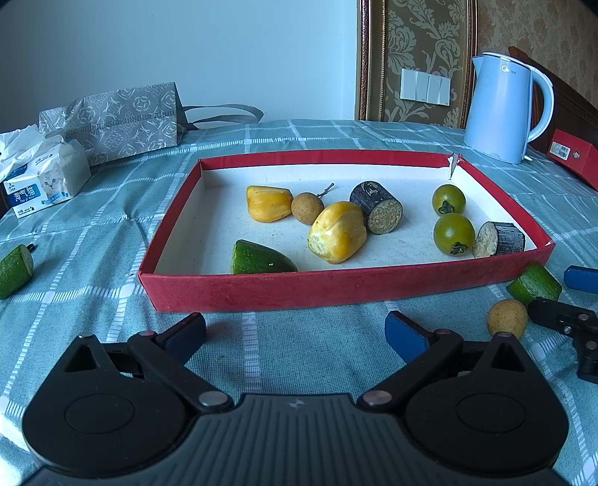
Q1. In three-dimensional space, how far apart are the surface at 299,184 and the surface at 135,55? Report lengths in cm.
A1. 63.6cm

Q2. In three-dimensional space, how far apart are the surface at 119,168 and the surface at 458,96? Report lengths in cm.
A2. 89.3cm

Q3. In three-dimensional space, how far apart are the surface at 144,63 and the surface at 416,273? Report lengths in cm.
A3. 77.0cm

